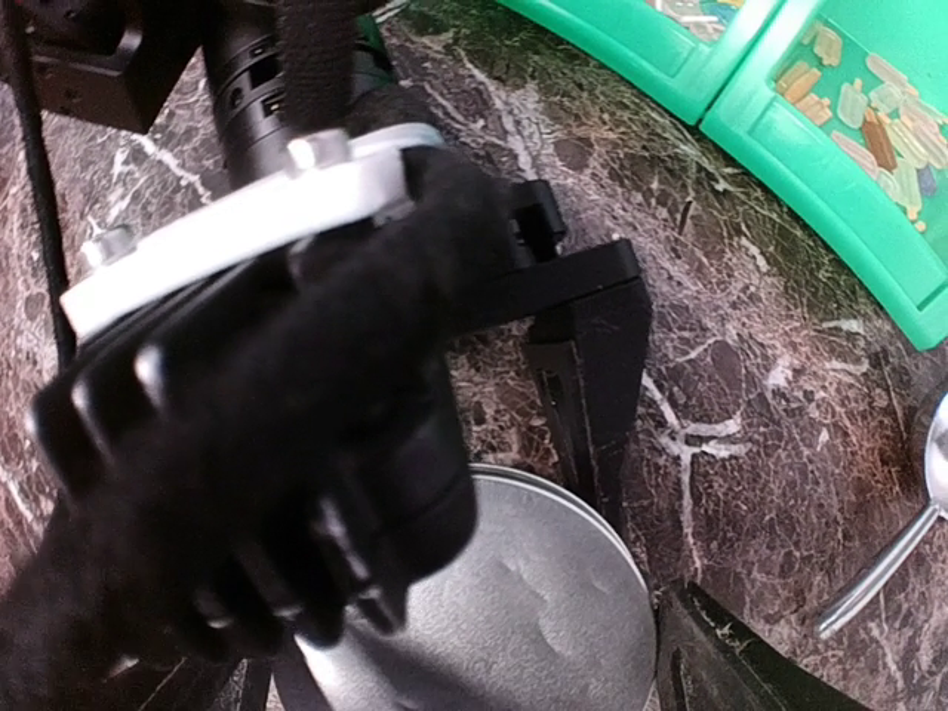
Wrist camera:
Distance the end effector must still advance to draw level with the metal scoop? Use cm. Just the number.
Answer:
1.7
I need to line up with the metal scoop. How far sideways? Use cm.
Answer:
right by 14.1
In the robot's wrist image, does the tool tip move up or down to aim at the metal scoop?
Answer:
down
